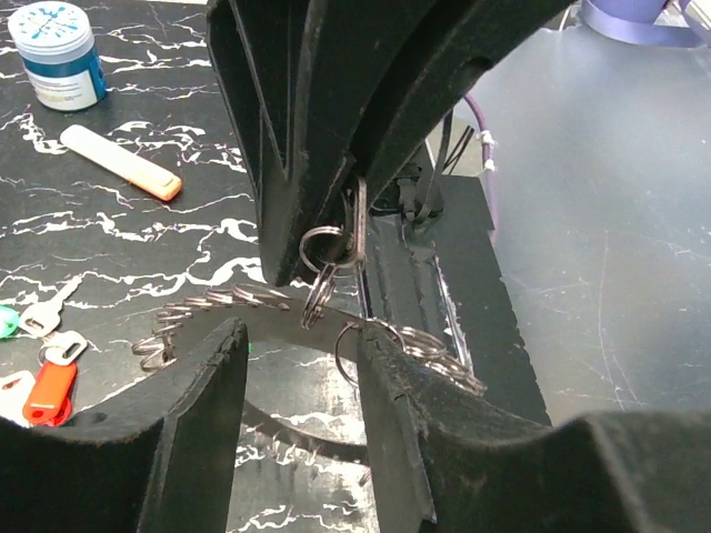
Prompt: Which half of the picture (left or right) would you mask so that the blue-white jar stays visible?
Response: right

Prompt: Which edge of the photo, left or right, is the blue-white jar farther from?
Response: right

